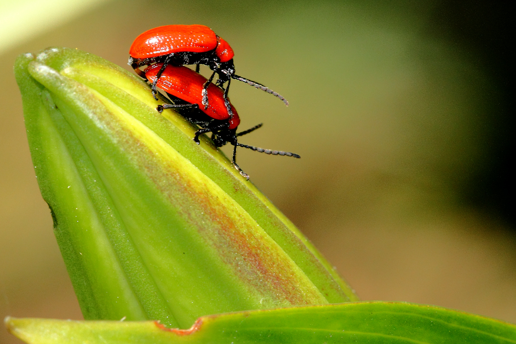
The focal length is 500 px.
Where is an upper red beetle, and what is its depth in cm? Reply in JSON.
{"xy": [189, 54], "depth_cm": 3.4}
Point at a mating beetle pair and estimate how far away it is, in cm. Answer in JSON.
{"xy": [192, 83], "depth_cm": 3.0}
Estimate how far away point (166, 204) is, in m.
0.020
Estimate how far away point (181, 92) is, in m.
0.029
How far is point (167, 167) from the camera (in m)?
0.021
